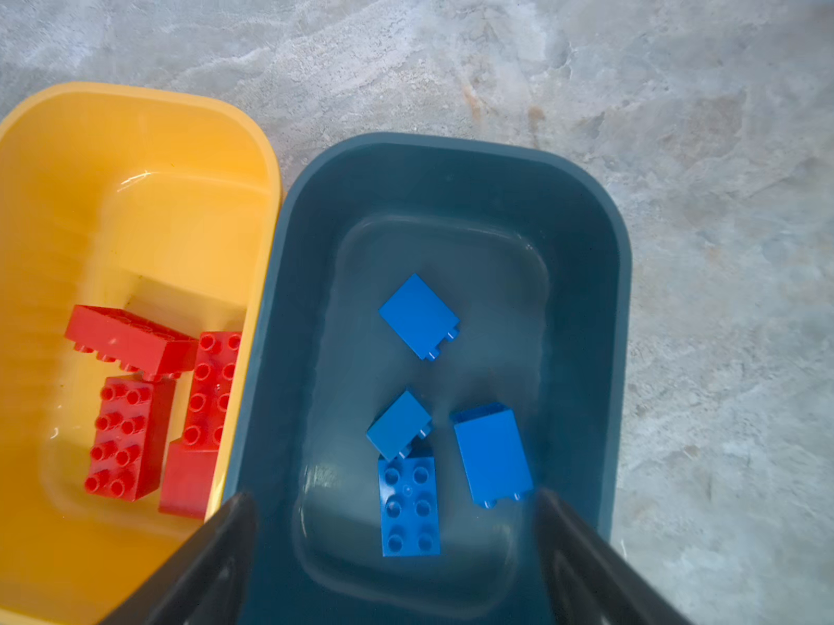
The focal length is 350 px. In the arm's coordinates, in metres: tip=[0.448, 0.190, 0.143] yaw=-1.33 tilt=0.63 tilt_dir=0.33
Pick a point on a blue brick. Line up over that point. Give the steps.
Blue brick: pixel (408, 496)
Where the gripper would land: (404, 443)
Error right in the picture ≈ 0.001 m
Error up in the picture ≈ -0.028 m
Picture right, in the arm's axes = (cos(yaw), sin(yaw)) = (cos(-1.33), sin(-1.33)) = (0.238, -0.971)
Picture up, in the arm's axes = (-sin(yaw), cos(yaw)) = (0.971, 0.238)
Move = error right * picture right + error up * picture up = 0.001 * (0.238, -0.971) + (-0.028) * (0.971, 0.238) = (-0.027, -0.008) m
New position = tip + move = (0.448, 0.190) + (-0.027, -0.008) = (0.421, 0.182) m
Distance to move = sqrt((-0.027)^2 + (-0.008)^2) = 0.028 m
Lined up before moving (within 0.02 m)? 0.028 >= 0.02, so no
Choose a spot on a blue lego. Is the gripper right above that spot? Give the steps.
Blue lego: pixel (416, 313)
Where the gripper would land: (404, 443)
Error right in the picture ≈ 0.007 m
Error up in the picture ≈ 0.066 m
Picture right, in the arm's axes = (cos(yaw), sin(yaw)) = (cos(-1.33), sin(-1.33)) = (0.238, -0.971)
Picture up, in the arm's axes = (-sin(yaw), cos(yaw)) = (0.971, 0.238)
Move = error right * picture right + error up * picture up = 0.007 * (0.238, -0.971) + 0.066 * (0.971, 0.238) = (0.066, 0.009) m
New position = tip + move = (0.448, 0.190) + (0.066, 0.009) = (0.514, 0.199) m
Distance to move = sqrt(0.066^2 + 0.009^2) = 0.067 m
Lined up (within 0.02 m)? 0.067 >= 0.02, so no
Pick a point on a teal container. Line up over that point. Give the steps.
Teal container: pixel (495, 220)
Where the gripper would land: (404, 443)
Error right in the picture ≈ 0.056 m
Error up in the picture ≈ 0.121 m
Picture right, in the arm's axes = (cos(yaw), sin(yaw)) = (cos(-1.33), sin(-1.33)) = (0.238, -0.971)
Picture up, in the arm's axes = (-sin(yaw), cos(yaw)) = (0.971, 0.238)
Move = error right * picture right + error up * picture up = 0.056 * (0.238, -0.971) + 0.121 * (0.971, 0.238) = (0.131, -0.026) m
New position = tip + move = (0.448, 0.190) + (0.131, -0.026) = (0.579, 0.164) m
Distance to move = sqrt(0.131^2 + (-0.026)^2) = 0.134 m
Lined up before moving (within 0.02 m)? 0.134 >= 0.02, so no
